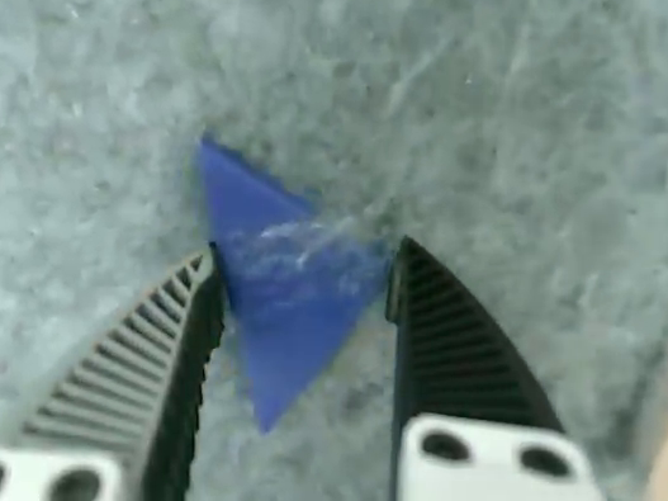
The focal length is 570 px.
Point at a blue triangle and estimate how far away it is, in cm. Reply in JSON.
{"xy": [302, 284], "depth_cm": 11.6}
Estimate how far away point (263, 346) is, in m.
0.119
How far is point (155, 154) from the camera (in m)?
0.112
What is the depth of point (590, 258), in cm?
12.8
